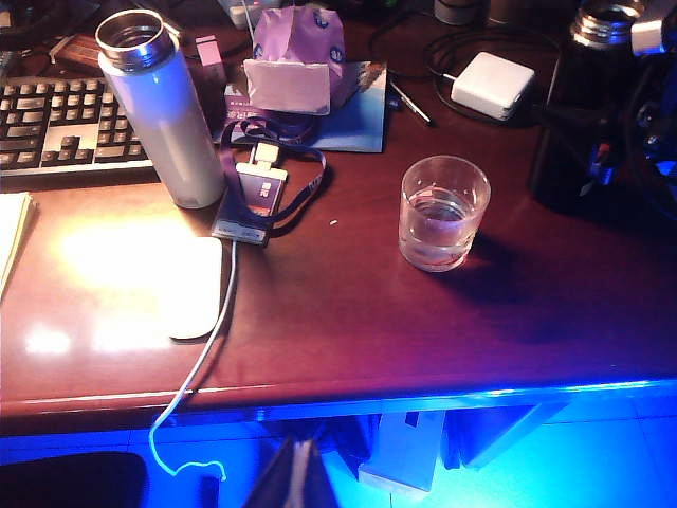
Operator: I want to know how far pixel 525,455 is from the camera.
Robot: Looks like 1.259 m.
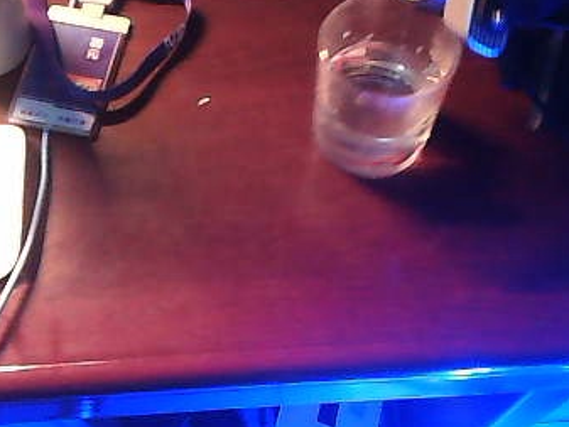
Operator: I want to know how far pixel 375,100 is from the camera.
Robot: Looks like 0.427 m.
